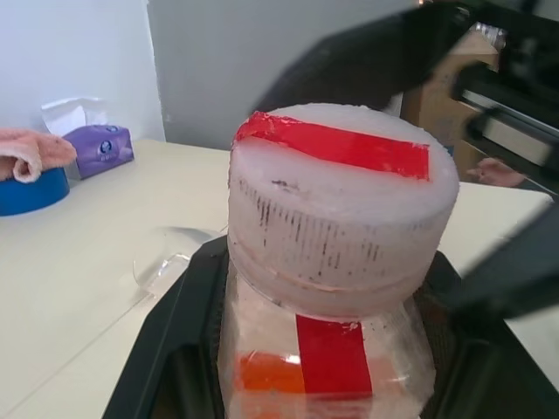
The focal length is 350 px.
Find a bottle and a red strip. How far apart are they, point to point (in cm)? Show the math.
Bottle: pixel (336, 231), depth ~ 5.0 cm
Red strip: pixel (325, 143), depth ~ 6.1 cm
Difference in the image plane ~ 1.5 cm
Depth difference = 6.1 - 5.0 = 1.1 cm
Total distance = sqrt(difference in the image plane**2 + depth difference**2) = sqrt(1.5**2 + 1.1**2) = 1.9 cm
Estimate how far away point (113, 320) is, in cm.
28.4
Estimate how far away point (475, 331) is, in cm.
6.0
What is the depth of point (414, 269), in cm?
6.0
